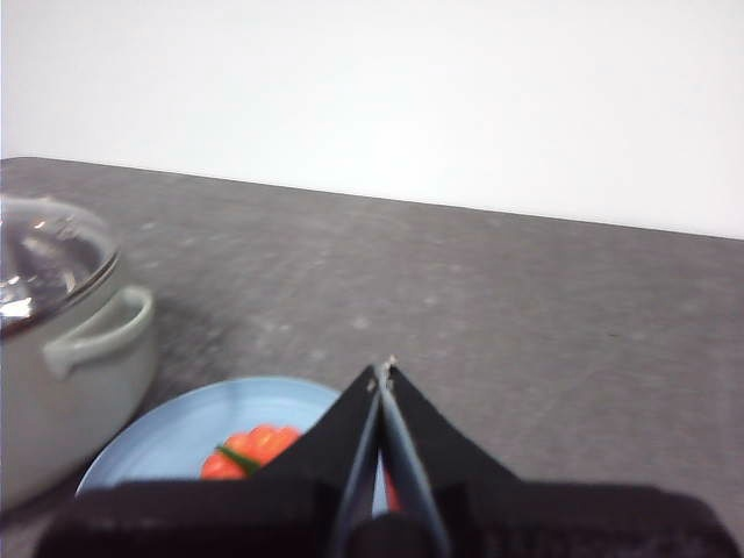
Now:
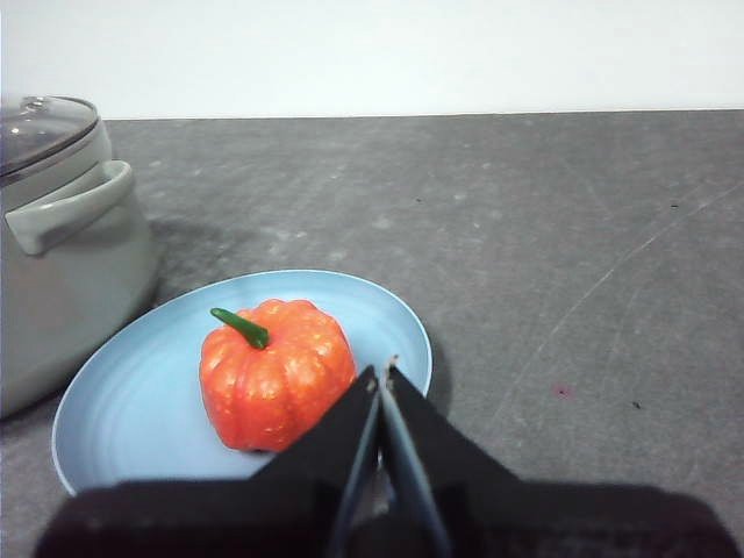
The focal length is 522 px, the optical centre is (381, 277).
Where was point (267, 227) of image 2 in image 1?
[255, 315]
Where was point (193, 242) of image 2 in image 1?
[184, 325]
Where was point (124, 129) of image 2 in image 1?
[117, 178]
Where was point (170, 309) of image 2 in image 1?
[166, 411]
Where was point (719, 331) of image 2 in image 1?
[634, 473]
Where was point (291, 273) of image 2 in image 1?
[277, 381]
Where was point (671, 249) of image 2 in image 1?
[605, 382]
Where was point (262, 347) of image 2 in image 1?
hidden
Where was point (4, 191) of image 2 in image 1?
[44, 327]
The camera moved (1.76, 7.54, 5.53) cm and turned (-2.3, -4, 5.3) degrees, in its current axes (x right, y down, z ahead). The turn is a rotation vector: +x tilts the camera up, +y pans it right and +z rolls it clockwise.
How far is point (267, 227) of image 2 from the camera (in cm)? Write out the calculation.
In image 1: (255, 315)
Lens distortion: small
With the camera's turn undone = (255, 315) rotated by (2.3, 4, -5.3) degrees = (296, 303)
Disparity in y = 303 - 227 = 76 px
Pixels from centre = 303 - 277 = 26 px
Depth = (focal length · move down - pixels from centre · move ahead) / disparity = (522 · 7.54 - 26 · 5.53) / 76 = (3935.88 - 143.78) / 76 = 3792.1 / 76 = 49.9 cm
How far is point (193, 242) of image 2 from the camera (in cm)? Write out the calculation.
In image 1: (184, 325)
Lens distortion: small
With the camera's turn undone = (184, 325) rotated by (2.3, 4, -5.3) degrees = (229, 319)
Disparity in y = 319 - 242 = 77 px
Pixels from centre = 319 - 277 = 42 px
Depth = (focal length · move down - pixels from centre · move ahead) / disparity = (522 · 7.54 - 42 · 5.53) / 77 = (3935.88 - 232.26) / 77 = 3703.62 / 77 = 48.1 cm
